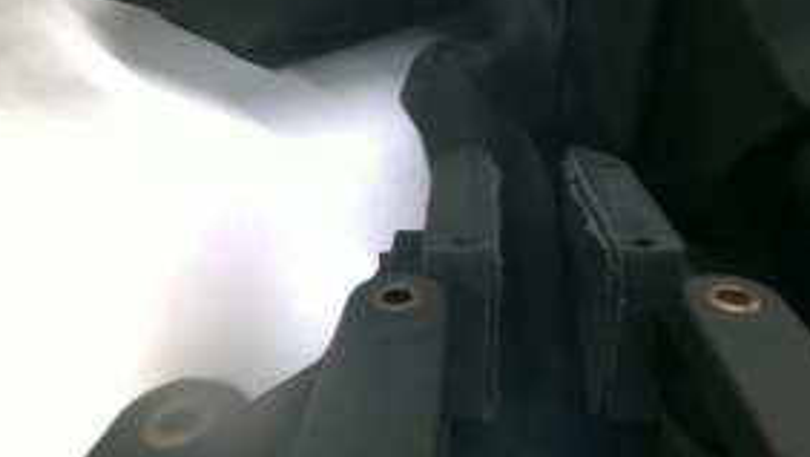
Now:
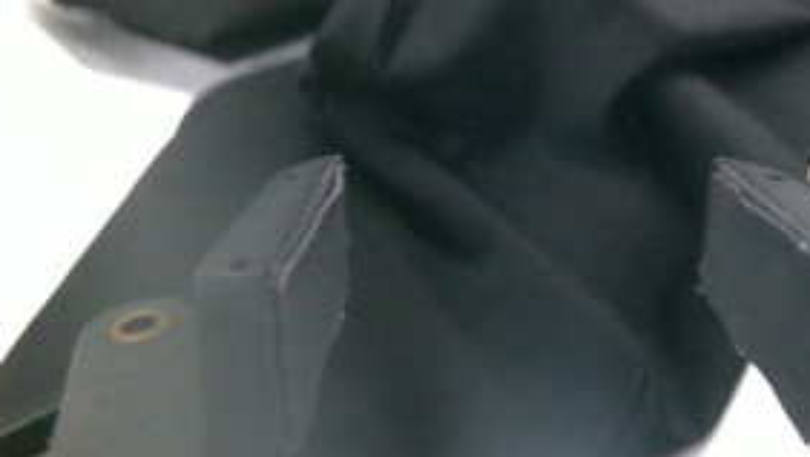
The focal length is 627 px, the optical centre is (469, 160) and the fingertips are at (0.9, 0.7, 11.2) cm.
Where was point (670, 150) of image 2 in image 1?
[788, 225]
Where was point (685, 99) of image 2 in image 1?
out of view
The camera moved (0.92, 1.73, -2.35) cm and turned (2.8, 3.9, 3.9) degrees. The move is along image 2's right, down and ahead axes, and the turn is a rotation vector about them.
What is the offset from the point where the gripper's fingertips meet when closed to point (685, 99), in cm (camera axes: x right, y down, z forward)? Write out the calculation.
Match in image 1: out of view, so can't triangulate
Depth by eye ≈ 14.3 cm
Right of the camera = (x - centre x) · depth / focal length = (685 - 469) · 14.3 / 627 = 4.9 cm
Down from the camera = (y - centre y) · depth / focal length = (99 - 160) · 14.3 / 627 = -1.4 cm
Offset = (right, down, depth) - fingertips = (4.9, -1.4, 14.3) - (0.9, 0.7, 11.2) = (4.0, -2.1, 3.1) cm
Is that point where the fingertips would close? no
